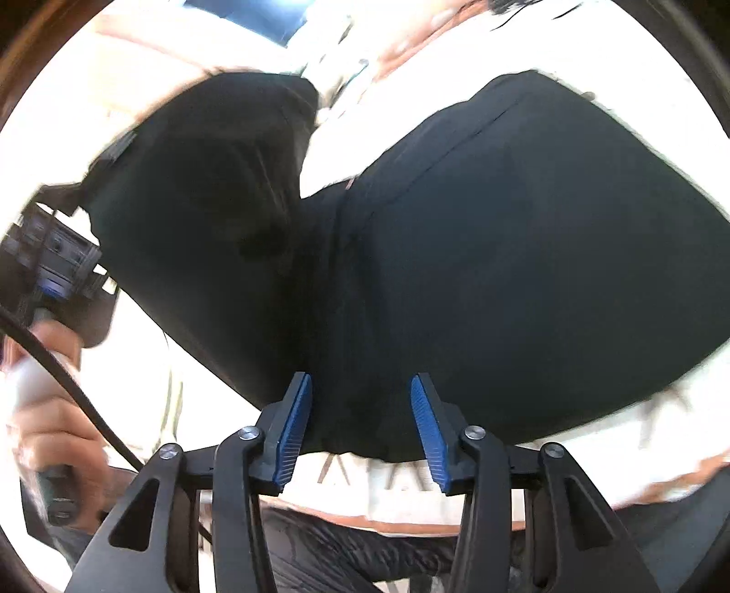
Question: Would you say the surface at column 434, row 413 or the surface at column 410, row 447 is farther from the camera? Tell me briefly.
Answer: The surface at column 410, row 447 is the more distant one.

Question: depth of the surface at column 144, row 343
Tell me briefly.
Answer: It's 0.922 m away.

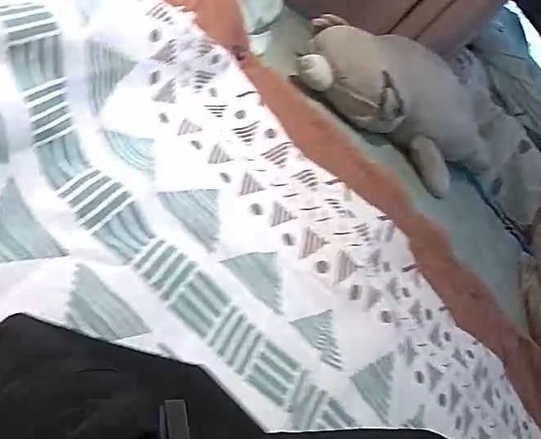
Question: Would you say the surface at column 362, row 12 or the surface at column 231, row 326 is farther from the camera? Tell me briefly.
Answer: The surface at column 362, row 12 is the more distant one.

Question: depth of the surface at column 218, row 290
Tell me briefly.
Answer: It's 0.395 m away.

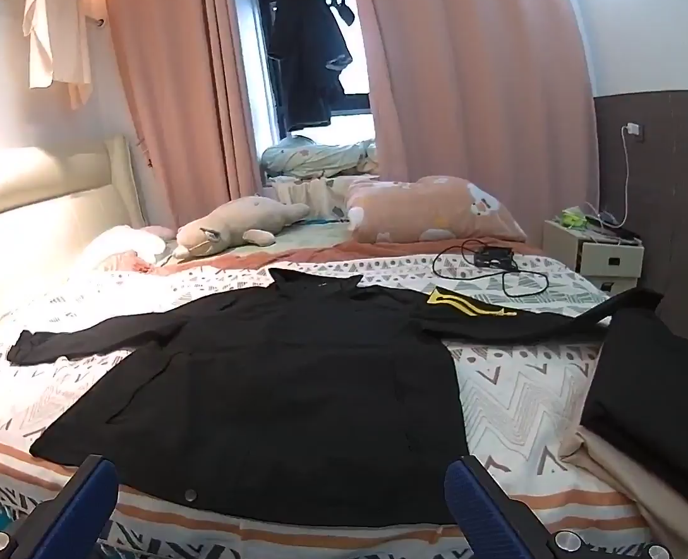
Question: Would you say the surface at column 614, row 250 or the surface at column 407, row 262 is farther from the camera? Tell me briefly.
Answer: The surface at column 614, row 250 is the more distant one.

Question: depth of the surface at column 599, row 331
Tell me briefly.
Answer: It's 0.620 m away.

